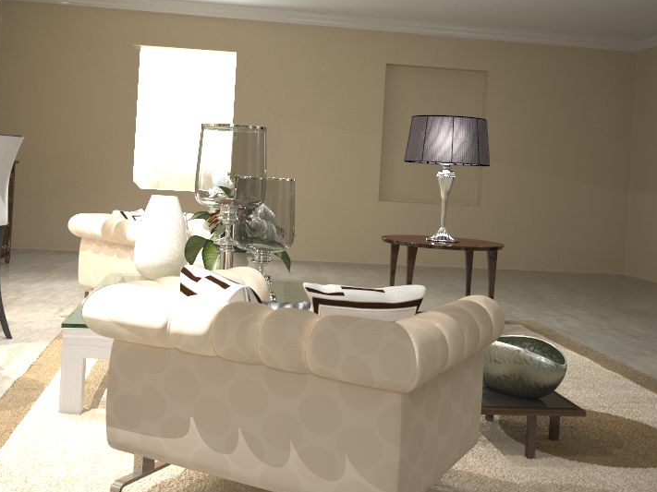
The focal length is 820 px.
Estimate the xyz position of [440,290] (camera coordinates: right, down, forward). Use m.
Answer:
(0.86, 0.34, 6.34)

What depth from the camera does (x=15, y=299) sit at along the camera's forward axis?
4826 mm

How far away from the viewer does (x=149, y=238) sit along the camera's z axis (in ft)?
12.1

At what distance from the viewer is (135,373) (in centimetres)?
194

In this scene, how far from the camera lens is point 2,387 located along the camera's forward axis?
9.88 ft

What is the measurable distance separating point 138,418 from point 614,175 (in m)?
7.22

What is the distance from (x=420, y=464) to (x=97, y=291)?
84 cm

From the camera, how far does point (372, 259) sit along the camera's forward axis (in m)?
7.96

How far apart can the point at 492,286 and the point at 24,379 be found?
2.44 metres

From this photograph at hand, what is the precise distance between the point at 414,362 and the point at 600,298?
205 inches

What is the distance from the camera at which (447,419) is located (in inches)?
75.4

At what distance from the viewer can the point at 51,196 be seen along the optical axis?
7.47m

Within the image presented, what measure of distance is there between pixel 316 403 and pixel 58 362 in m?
1.98

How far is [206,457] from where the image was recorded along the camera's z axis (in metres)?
1.86

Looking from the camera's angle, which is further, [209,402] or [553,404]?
[553,404]

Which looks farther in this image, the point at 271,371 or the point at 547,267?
the point at 547,267

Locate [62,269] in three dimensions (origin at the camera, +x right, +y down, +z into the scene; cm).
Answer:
(-204, 18, 626)

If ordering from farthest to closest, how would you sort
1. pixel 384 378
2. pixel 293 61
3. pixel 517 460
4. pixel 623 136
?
pixel 623 136
pixel 293 61
pixel 517 460
pixel 384 378

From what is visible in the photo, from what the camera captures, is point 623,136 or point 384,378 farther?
point 623,136

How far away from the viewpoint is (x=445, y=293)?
6206 mm

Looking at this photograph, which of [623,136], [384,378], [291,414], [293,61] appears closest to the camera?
[384,378]

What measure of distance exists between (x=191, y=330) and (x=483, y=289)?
4988 mm

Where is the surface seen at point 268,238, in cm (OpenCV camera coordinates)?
(-22, -3, 301)
